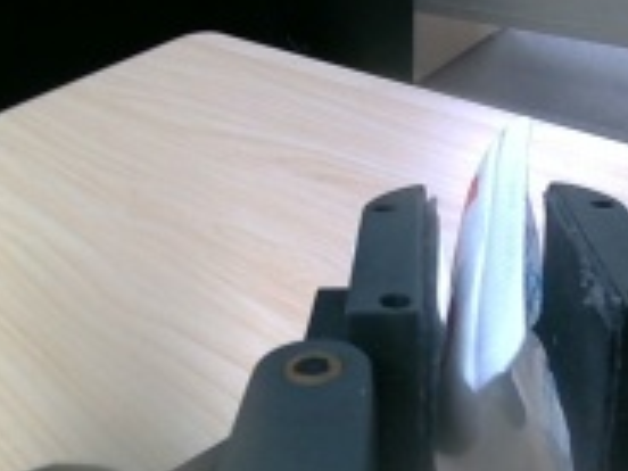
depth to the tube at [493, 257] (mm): 82
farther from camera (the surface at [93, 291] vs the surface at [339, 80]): surface at [339, 80]
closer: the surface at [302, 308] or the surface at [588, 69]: surface at [302, 308]
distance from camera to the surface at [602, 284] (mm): 76
